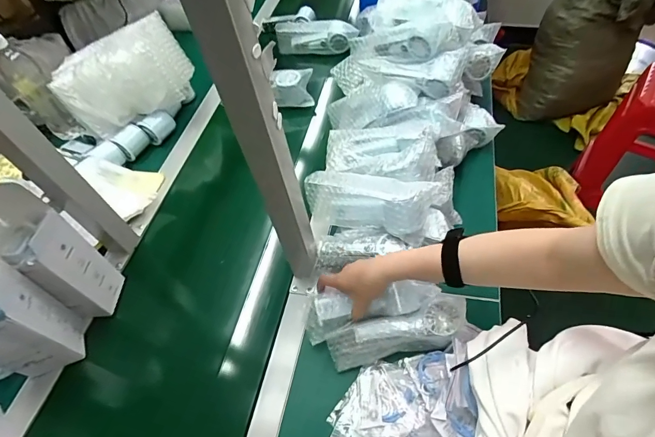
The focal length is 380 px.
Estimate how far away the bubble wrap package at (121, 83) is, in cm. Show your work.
Edge pixels: (66, 109), (183, 50)
Real size ≈ 26.8 cm
Size in the image = sqrt((183 - 66)^2 + (109 - 50)^2) = 131 px
Depth = focal length * real size / size in the image = 380 * 26.8 / 131 = 77.7 cm
